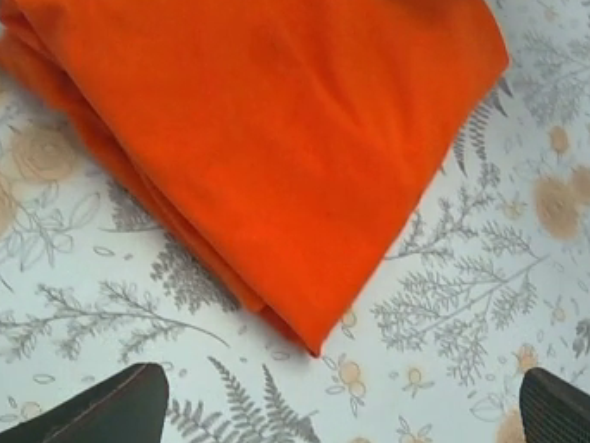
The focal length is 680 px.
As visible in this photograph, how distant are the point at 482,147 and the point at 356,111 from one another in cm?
12.1

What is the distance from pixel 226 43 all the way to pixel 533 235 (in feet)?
0.787

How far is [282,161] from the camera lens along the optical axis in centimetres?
34.7

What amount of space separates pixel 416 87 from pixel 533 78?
15.7cm

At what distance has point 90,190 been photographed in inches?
12.65

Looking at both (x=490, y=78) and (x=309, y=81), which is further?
(x=490, y=78)

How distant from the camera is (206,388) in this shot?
31.6cm

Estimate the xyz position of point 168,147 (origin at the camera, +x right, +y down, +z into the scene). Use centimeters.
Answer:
(-5.5, -3.2, 30.9)

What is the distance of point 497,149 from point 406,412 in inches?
7.74

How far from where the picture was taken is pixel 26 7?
0.277 m

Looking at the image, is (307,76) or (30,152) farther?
(307,76)

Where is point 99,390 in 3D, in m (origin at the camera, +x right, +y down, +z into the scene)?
(-0.036, 0.031, 0.124)

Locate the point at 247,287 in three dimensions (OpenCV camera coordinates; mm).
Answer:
(-22, 32, 325)

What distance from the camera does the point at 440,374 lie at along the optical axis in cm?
38.0

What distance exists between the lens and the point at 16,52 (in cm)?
30.6

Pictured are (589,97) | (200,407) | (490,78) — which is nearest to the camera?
(200,407)

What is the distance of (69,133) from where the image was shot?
326 mm

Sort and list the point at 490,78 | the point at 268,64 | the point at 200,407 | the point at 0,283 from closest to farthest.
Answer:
1. the point at 0,283
2. the point at 200,407
3. the point at 268,64
4. the point at 490,78

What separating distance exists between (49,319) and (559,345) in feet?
1.031

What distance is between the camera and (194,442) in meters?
0.305

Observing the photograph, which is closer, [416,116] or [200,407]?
[200,407]

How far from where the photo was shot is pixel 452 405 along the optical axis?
0.378m

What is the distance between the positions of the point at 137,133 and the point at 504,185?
0.256 m
